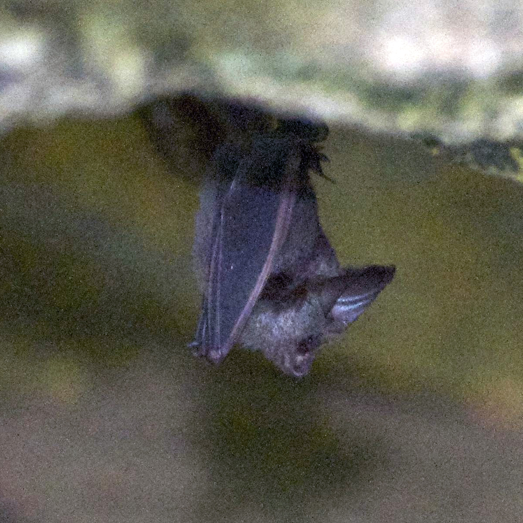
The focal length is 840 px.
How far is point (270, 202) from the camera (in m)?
0.196
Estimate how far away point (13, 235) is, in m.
0.228
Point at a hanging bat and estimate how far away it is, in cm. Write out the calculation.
Pixel: (272, 253)
Endpoints: (261, 134), (286, 373)
Span in the image = sqrt((286 - 261)^2 + (373 - 134)^2) = 240 px
Real span ≈ 6.0 cm
Depth = focal length * real span / span in the image = 840 * 6.0 / 240 = 21.0 cm
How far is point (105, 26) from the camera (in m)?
0.133
